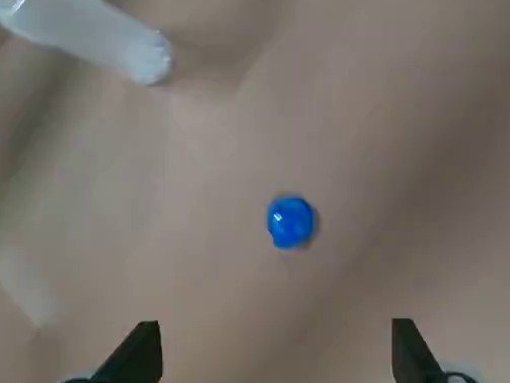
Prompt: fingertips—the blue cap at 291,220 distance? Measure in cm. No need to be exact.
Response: roughly 34 centimeters

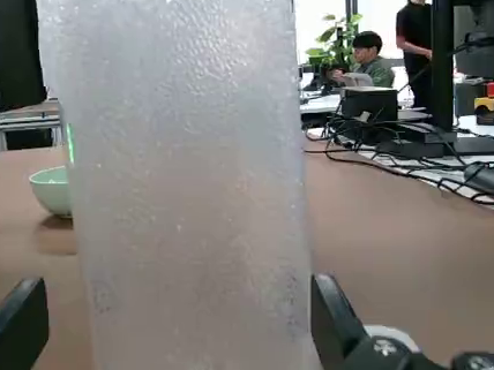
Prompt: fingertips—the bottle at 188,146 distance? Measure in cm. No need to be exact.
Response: roughly 6 centimeters

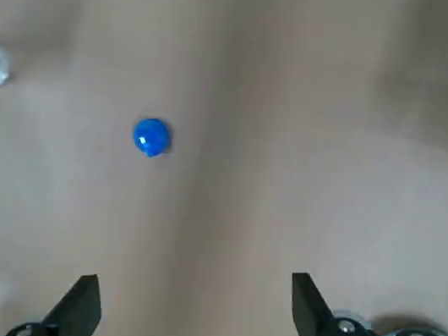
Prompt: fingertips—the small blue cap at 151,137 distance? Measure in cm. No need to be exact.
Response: roughly 43 centimeters

